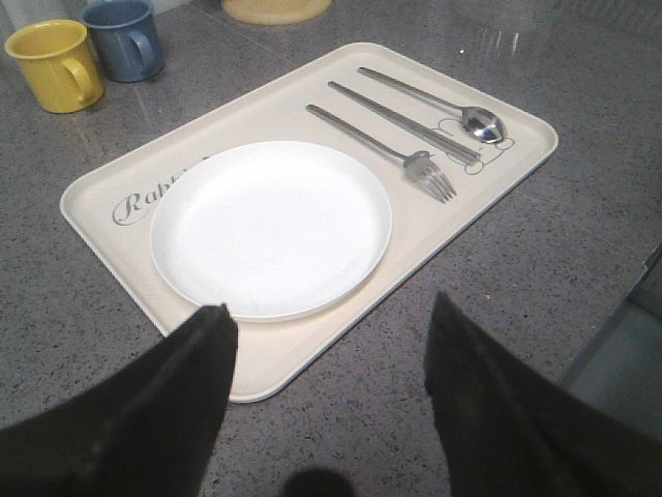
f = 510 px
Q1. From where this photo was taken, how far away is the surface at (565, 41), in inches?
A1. 23.6

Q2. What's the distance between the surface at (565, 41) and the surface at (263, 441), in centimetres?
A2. 55.3

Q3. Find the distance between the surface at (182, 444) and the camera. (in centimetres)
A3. 9.0

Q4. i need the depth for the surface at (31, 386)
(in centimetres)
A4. 32.3

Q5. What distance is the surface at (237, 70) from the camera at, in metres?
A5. 0.579

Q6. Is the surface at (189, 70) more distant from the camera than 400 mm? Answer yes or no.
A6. Yes.

